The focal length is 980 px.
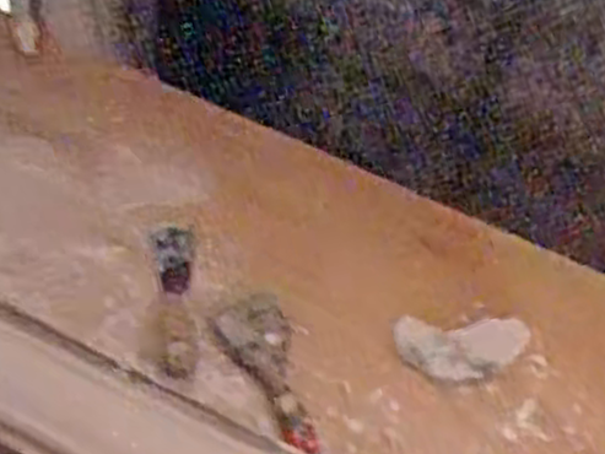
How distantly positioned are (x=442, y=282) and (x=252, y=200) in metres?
0.205

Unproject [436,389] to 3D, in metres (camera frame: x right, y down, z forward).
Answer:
(0.120, 0.146, 0.878)

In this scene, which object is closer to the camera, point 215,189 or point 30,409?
point 30,409

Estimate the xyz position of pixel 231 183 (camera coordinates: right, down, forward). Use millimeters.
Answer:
(-71, -44, 987)

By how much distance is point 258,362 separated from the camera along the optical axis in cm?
86.6

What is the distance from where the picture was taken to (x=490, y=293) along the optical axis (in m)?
0.934

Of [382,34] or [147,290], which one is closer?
[147,290]

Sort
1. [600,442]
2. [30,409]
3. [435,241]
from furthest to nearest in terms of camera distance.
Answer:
[435,241]
[600,442]
[30,409]

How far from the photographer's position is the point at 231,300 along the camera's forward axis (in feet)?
2.972

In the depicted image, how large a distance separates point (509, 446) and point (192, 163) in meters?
0.421

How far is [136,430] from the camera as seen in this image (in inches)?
30.36

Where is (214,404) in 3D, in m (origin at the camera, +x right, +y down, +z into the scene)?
(-0.074, 0.149, 0.831)

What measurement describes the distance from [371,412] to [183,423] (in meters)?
0.172

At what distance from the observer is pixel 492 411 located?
2.843ft

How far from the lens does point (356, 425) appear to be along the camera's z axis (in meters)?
0.844

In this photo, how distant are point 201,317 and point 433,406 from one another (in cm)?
22.3

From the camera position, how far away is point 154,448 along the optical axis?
768mm

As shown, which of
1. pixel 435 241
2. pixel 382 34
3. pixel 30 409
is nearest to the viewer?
pixel 30 409

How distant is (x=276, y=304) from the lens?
905mm

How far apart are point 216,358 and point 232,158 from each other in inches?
9.12

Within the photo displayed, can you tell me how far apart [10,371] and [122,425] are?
10.0 cm

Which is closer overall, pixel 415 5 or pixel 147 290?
pixel 147 290

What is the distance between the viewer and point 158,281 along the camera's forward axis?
932 mm
